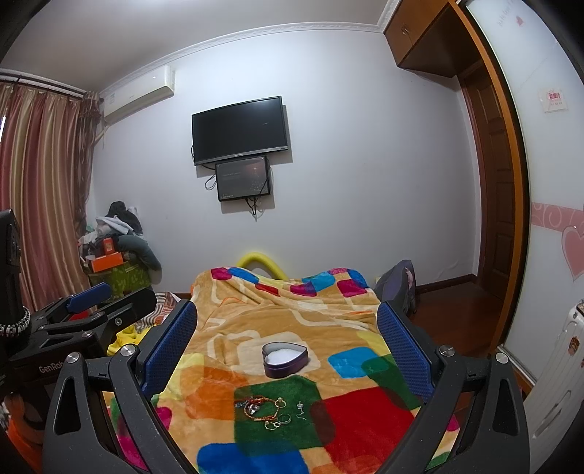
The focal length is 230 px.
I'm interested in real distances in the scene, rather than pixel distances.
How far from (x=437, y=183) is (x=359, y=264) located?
95.7 cm

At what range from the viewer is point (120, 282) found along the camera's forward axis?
4.543 ft

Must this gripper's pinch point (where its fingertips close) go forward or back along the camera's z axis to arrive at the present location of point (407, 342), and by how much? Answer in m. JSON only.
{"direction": "back", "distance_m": 0.044}

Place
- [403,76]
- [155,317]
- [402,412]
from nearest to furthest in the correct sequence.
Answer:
[402,412] < [155,317] < [403,76]

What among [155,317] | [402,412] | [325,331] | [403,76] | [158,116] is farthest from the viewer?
[158,116]

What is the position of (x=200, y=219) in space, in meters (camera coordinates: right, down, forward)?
(-0.664, -0.175, 1.690)

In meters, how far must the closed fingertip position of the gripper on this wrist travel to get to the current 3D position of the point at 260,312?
0.530

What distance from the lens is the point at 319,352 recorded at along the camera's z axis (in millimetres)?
462

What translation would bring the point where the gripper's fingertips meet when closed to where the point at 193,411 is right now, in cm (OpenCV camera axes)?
(-14.9, 23.8, 13.5)

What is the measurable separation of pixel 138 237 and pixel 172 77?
1.465 m

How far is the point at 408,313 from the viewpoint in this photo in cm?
139.5

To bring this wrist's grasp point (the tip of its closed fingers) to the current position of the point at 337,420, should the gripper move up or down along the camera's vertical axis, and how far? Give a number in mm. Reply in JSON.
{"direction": "down", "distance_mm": 236}

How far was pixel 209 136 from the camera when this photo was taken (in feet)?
4.887

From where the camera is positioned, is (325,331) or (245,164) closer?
(325,331)

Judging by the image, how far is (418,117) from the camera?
4.635ft

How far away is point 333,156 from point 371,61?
39.05 inches

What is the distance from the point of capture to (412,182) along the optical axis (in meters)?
1.525

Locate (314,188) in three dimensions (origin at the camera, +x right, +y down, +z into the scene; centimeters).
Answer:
(21.4, -38.4, 159.3)

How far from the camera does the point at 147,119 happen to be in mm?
1552

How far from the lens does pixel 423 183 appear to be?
1.518m

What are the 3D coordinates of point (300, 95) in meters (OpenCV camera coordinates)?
(0.123, -1.112, 1.461)

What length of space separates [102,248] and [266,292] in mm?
1410

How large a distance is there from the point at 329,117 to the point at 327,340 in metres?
1.538

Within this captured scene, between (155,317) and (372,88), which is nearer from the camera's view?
(155,317)

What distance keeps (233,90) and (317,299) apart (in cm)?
164.5

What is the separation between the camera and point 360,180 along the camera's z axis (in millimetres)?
1556
